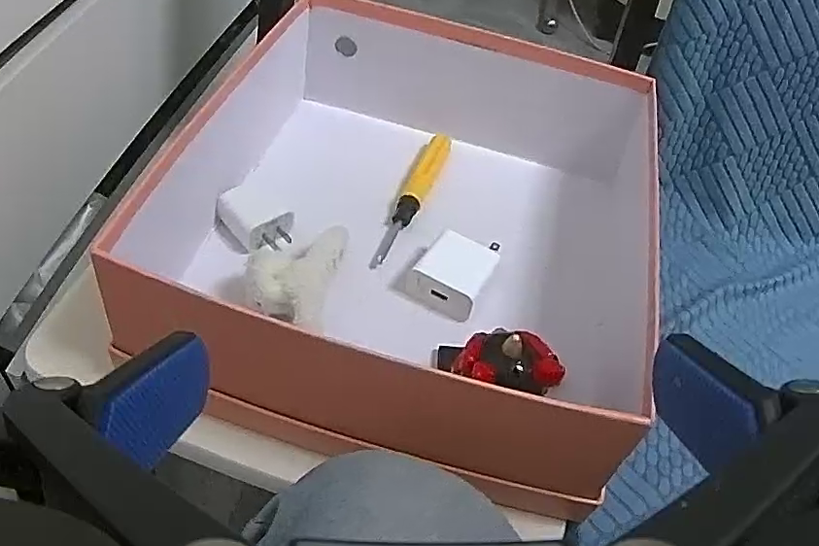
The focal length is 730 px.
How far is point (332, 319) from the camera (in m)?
0.501
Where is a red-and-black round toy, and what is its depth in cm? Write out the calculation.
Pixel: (510, 360)
Opposite edges: (462, 345), (565, 372)
Apparent size = √((565 - 462)² + (372 - 345)²) = 106 px
Real size ≈ 6.1 cm
Depth = focal length × real size / apparent size = 730 × 6.1 / 106 = 42.0 cm
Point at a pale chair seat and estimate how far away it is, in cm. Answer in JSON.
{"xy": [66, 341], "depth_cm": 44.4}
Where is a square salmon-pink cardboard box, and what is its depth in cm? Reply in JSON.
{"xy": [377, 390], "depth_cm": 36.0}
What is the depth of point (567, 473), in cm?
37.1
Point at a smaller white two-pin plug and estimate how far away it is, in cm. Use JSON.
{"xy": [251, 222], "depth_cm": 51.9}
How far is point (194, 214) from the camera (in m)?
0.497
